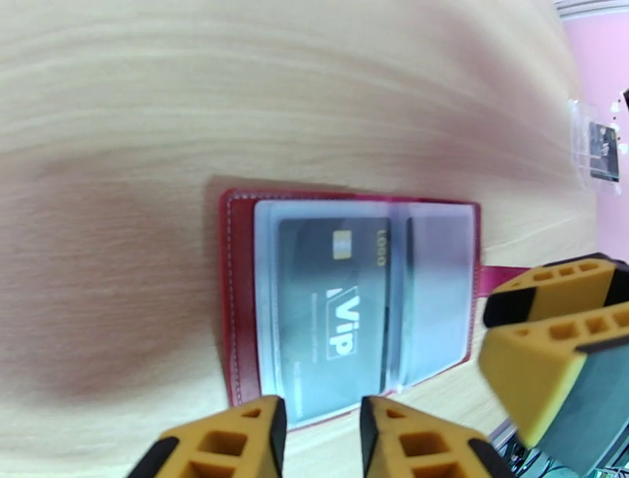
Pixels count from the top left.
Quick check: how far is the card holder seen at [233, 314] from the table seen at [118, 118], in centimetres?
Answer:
8.3cm.
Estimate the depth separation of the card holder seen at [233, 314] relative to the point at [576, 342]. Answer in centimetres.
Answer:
5.1cm.
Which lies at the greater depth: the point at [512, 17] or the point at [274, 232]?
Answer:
The point at [512, 17].
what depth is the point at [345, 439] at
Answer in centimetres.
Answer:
15.3cm.
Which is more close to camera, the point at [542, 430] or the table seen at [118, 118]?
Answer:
The point at [542, 430].
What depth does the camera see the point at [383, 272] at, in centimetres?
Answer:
14.4cm.
